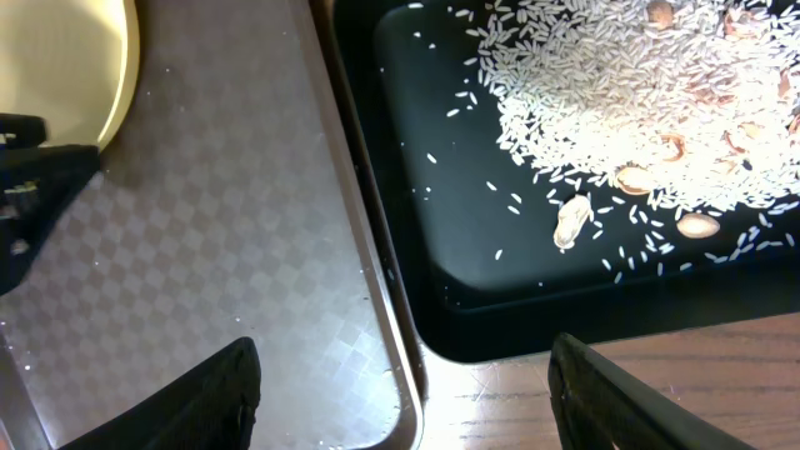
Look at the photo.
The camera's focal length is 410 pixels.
How far should the hand move laterally to line up with the black tray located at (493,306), in cm? Use a full sentence. The left-right offset of the black tray with respect to the end effector is 5.3 cm to the right.
Moving forward 20 cm along where it's aimed, does the hand stay short of the black tray? Write 1 for yes and 0 for no. 0
